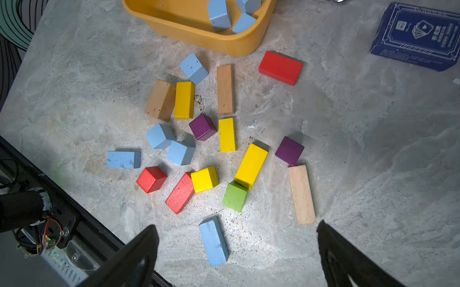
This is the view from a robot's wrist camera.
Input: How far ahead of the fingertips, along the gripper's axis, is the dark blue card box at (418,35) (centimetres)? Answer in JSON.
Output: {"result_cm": 18.0}
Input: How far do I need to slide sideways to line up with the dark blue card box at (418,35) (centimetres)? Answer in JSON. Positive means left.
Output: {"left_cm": -23.4}
